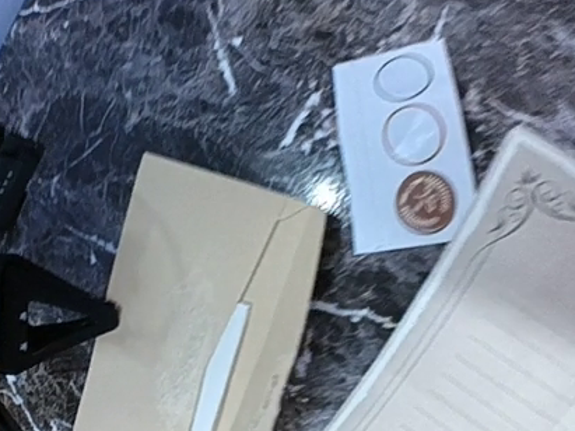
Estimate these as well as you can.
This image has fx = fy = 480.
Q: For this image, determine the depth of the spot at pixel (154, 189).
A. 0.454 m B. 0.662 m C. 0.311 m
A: C
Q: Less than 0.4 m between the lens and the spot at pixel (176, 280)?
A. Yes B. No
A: A
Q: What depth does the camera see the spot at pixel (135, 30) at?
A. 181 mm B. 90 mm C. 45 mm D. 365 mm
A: D
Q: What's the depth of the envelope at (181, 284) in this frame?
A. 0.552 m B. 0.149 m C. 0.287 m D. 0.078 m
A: C
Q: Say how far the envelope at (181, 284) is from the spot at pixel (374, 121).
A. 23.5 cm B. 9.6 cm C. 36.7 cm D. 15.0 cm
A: D
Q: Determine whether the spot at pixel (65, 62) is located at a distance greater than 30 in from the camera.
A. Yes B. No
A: B
